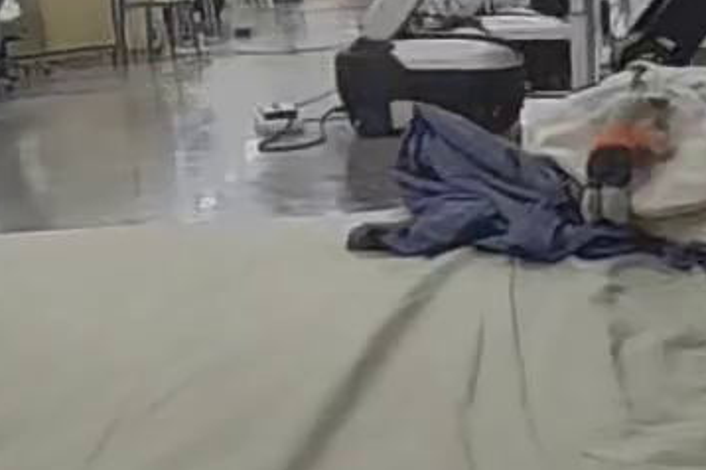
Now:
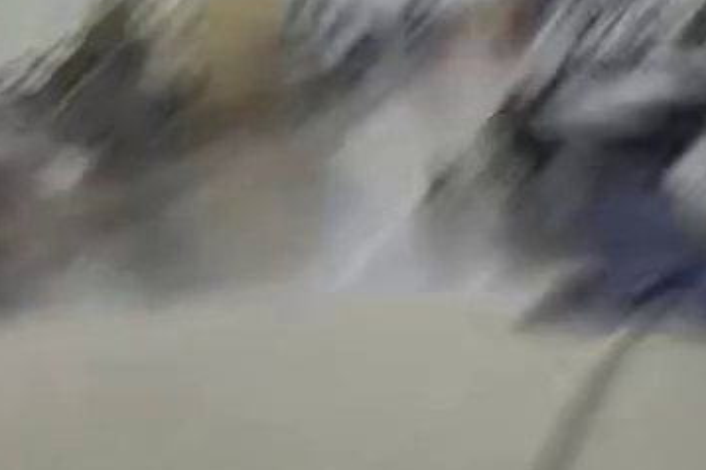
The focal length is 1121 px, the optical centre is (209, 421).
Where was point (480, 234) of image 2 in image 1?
[318, 177]
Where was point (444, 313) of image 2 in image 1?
[259, 246]
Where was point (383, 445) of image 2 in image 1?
[181, 372]
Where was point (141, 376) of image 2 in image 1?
out of view
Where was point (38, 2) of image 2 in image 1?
out of view
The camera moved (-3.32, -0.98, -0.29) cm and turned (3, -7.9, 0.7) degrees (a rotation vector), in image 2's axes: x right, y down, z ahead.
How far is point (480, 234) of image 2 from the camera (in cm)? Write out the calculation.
In image 1: (318, 177)
Lens distortion: too large to triangulate
Depth ≈ 380.0 cm
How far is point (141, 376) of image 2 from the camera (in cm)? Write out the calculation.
In image 1: out of view, so can't triangulate
Depth ≈ 101.9 cm
